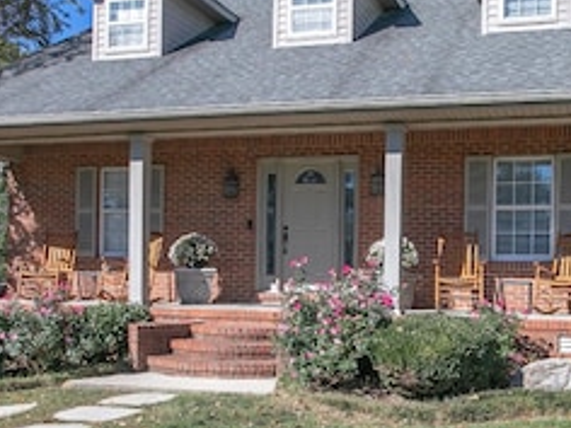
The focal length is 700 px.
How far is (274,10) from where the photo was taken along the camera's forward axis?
11.7 metres

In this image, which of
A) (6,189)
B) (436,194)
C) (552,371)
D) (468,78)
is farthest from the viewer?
(6,189)

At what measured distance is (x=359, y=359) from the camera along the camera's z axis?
6916 mm

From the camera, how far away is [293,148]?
11381mm

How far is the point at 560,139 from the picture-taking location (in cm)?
971

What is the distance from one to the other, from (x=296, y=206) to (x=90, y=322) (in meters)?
3.85

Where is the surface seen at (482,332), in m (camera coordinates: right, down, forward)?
(1.95, 1.17, 6.59)

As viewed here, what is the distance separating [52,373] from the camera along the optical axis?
28.7ft

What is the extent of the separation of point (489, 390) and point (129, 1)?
9.32 meters

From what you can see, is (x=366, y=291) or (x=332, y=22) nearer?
(x=366, y=291)

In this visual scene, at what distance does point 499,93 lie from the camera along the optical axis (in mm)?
7946

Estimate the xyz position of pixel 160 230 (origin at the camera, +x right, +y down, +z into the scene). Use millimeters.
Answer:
(-1961, 331, 12216)

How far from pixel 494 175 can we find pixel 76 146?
23.7 ft

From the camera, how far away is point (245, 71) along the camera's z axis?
10822mm

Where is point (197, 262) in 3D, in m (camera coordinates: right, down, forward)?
(-1.21, 0.75, 10.65)

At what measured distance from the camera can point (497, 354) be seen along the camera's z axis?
6.59 meters

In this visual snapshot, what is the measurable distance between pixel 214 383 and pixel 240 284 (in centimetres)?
361

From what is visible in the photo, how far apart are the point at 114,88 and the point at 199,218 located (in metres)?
2.33

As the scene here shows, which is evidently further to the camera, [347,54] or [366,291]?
[347,54]

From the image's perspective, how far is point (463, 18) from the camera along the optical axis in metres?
10.8

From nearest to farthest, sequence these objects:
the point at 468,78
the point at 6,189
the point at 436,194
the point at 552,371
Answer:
the point at 552,371 → the point at 468,78 → the point at 436,194 → the point at 6,189

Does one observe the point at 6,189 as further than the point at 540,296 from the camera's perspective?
Yes

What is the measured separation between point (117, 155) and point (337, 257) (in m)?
4.27
